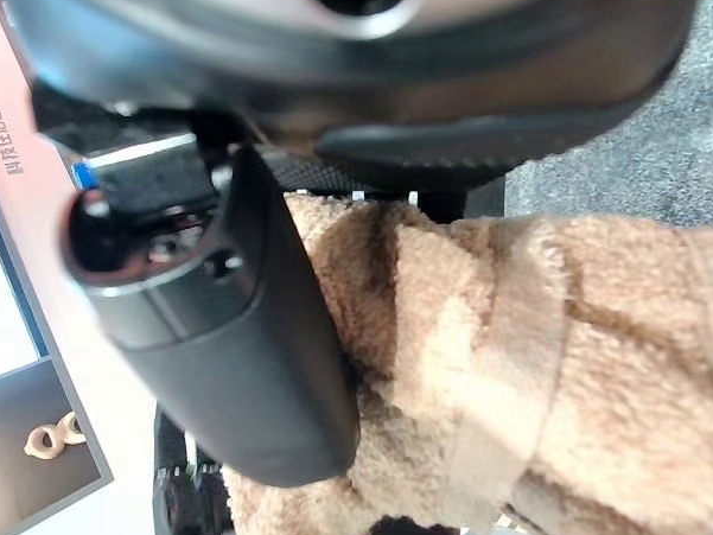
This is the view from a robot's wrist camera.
From where the picture was taken, the point at (192, 387) is about 74mm away.
The point at (202, 418) lies at a distance from the point at (312, 281) of about 40mm.
The distance from the camera to the point at (114, 330) is 66mm.
In this photo, of the point at (202, 418) and the point at (490, 222), the more distant one is the point at (490, 222).
The 3D distance between the point at (490, 222) and the point at (192, 387) comes to 86mm.
